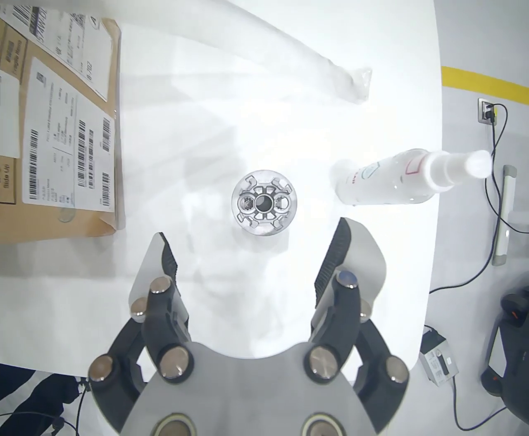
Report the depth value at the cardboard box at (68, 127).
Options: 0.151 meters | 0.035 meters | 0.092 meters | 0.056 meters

0.151 meters

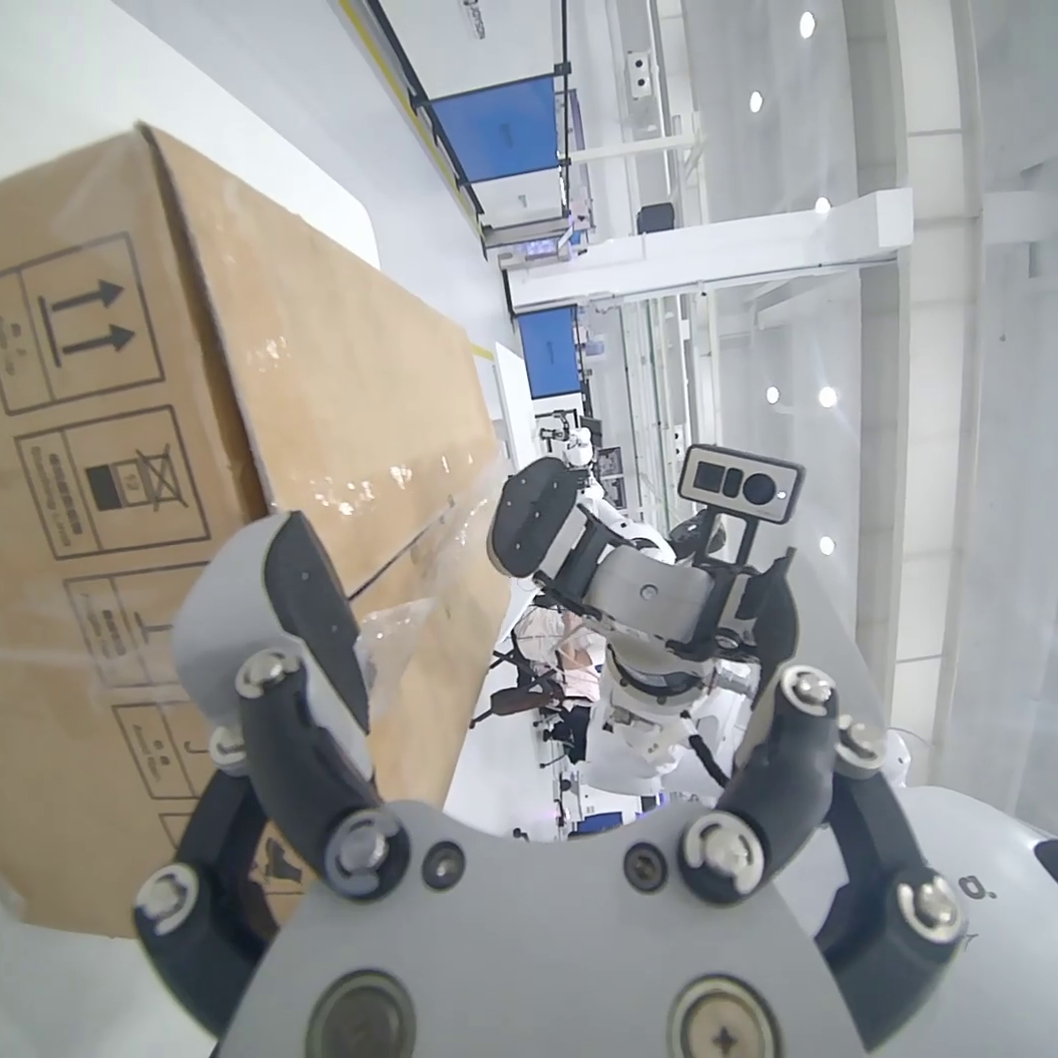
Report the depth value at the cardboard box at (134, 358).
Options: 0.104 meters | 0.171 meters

0.104 meters

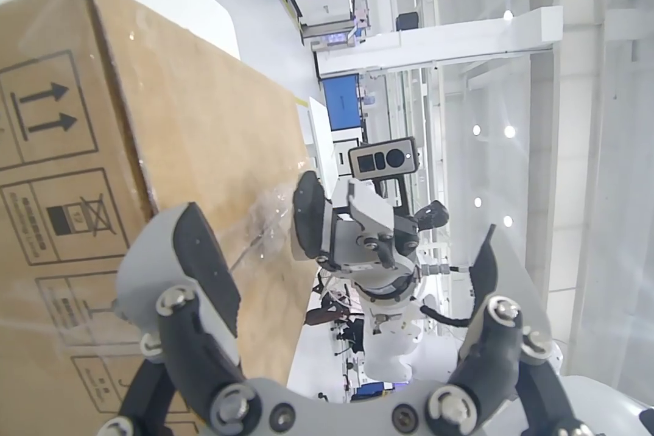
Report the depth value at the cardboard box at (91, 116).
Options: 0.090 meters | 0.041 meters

0.090 meters

